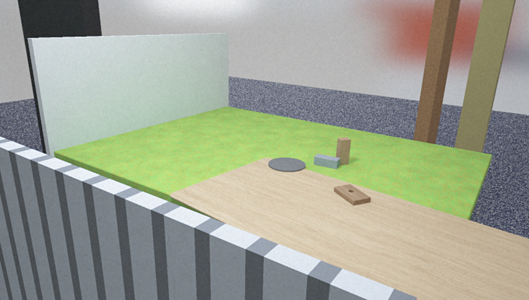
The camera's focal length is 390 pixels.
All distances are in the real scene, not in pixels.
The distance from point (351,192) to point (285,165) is 8 in.
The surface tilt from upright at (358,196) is 89°.
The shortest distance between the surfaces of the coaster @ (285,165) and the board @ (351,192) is 5 in.
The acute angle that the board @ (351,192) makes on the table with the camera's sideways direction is 67°.
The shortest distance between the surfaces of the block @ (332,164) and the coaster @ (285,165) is 1 in.
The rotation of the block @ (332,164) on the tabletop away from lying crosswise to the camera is 29°.
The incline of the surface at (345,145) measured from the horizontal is 90°.
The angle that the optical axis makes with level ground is 19°.
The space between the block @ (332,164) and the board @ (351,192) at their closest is 5 in.
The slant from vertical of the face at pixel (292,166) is 90°.
